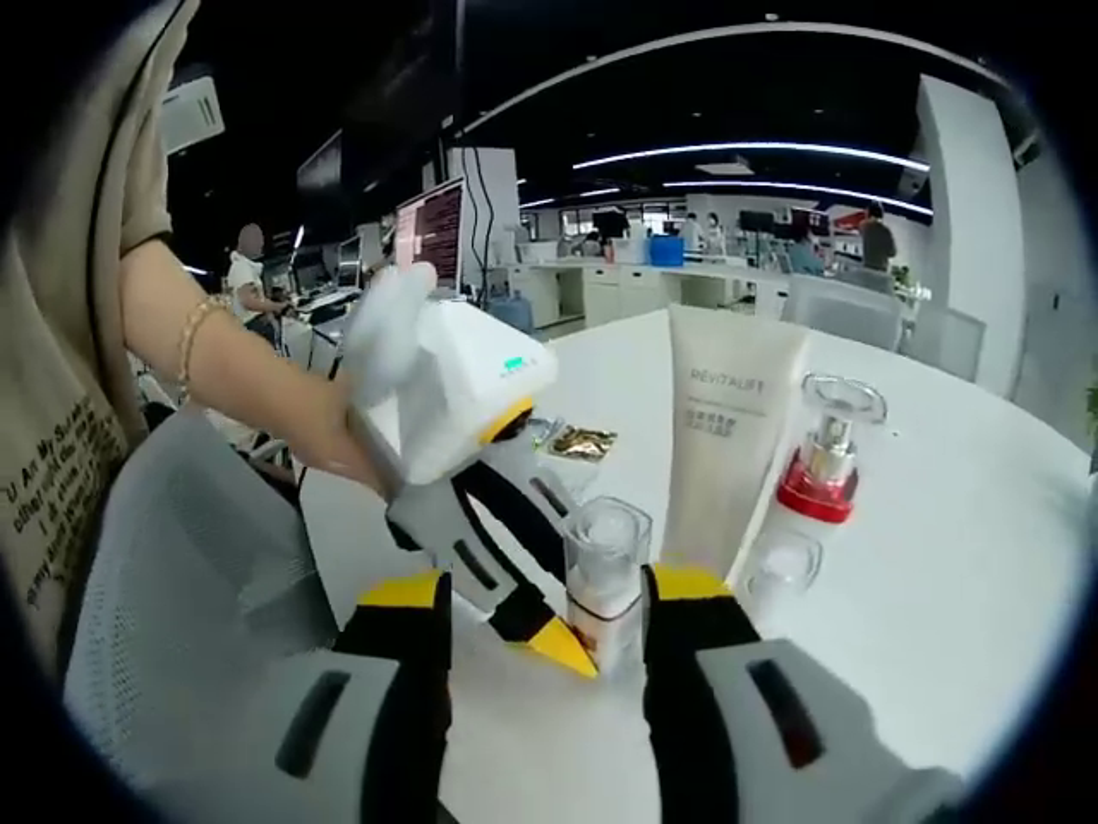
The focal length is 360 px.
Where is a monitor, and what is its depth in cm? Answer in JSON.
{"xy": [429, 222], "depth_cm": 66.5}
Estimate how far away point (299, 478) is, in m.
0.373
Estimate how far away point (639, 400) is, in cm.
49.1
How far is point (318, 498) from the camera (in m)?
0.337
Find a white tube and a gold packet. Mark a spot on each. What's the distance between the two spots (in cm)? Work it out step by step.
White tube: pixel (738, 368), depth ~ 13.0 cm
Gold packet: pixel (585, 445), depth ~ 40.0 cm
Difference in the image plane ~ 6.5 cm
Depth difference = 40.0 - 13.0 = 27.0 cm
Total distance = sqrt(difference in the image plane**2 + depth difference**2) = sqrt(6.5**2 + 27.0**2) = 27.8 cm
